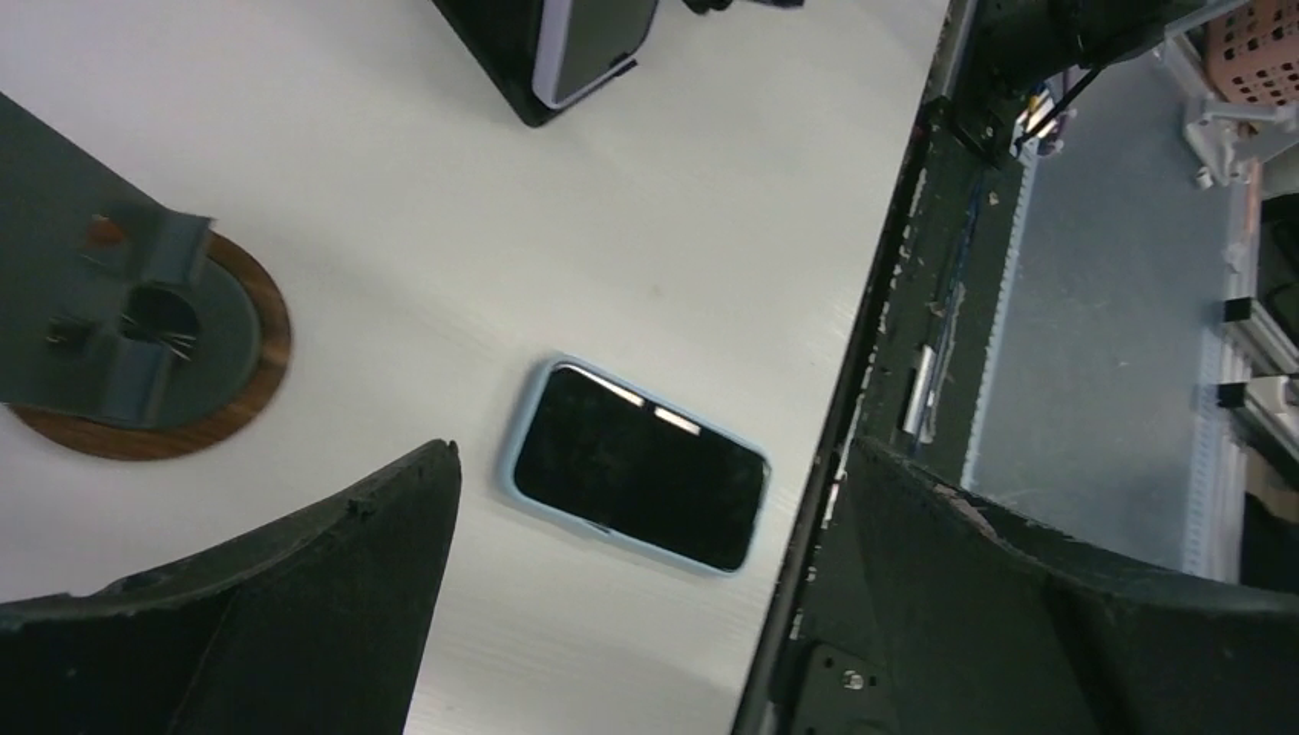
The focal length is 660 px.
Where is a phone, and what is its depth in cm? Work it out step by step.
Pixel: (619, 463)
Opposite edges: (610, 538), (665, 403)
Span in the image = √((665 - 610)² + (538 - 403)²) = 146 px
Actual span ≈ 7.5 cm
Depth = focal length · actual span / span in the image = 660 · 7.5 / 146 = 33.9 cm
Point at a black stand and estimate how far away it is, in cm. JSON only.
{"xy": [498, 42], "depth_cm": 33.3}
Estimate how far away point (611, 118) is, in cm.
37.1
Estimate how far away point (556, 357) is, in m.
0.336
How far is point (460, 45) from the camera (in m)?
0.331
